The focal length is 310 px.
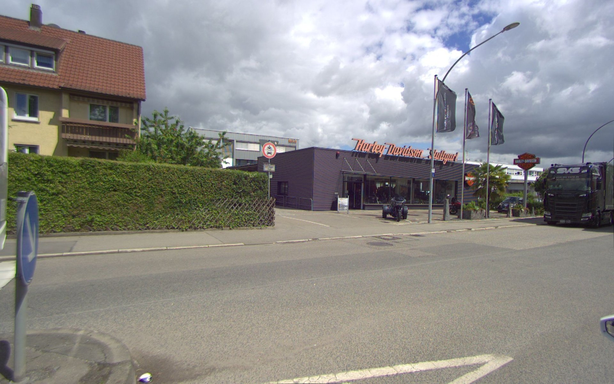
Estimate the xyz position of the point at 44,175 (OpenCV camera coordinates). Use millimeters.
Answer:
(-6903, -464, 8217)

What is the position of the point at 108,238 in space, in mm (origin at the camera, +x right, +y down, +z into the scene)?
(-5099, 1090, 8002)

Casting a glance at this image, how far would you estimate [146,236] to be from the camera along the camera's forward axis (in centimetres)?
857

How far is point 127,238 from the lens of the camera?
8140 millimetres

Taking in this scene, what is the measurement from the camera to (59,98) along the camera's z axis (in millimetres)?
17840

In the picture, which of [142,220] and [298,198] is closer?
[142,220]

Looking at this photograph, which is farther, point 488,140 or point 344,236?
point 488,140

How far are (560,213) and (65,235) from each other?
81.1 ft

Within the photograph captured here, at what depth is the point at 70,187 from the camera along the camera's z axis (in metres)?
8.49

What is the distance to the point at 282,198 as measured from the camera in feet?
85.7

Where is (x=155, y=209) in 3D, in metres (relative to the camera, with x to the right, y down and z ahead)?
(-4.68, 0.44, 9.58)

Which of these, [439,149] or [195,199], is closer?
[195,199]

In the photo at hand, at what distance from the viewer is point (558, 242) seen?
430 inches

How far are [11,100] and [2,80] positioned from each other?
0.42 m

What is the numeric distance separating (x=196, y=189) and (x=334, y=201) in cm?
1409

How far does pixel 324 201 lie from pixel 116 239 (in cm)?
1615

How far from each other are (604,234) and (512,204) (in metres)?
12.6

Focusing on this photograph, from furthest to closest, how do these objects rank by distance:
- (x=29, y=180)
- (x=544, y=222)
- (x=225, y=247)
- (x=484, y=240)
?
(x=544, y=222) → (x=484, y=240) → (x=225, y=247) → (x=29, y=180)

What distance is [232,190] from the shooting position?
1099cm

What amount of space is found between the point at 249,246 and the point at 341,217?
870cm

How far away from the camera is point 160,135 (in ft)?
63.1

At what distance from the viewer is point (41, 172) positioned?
8.06m

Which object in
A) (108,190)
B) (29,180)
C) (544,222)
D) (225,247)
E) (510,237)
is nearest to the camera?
(29,180)
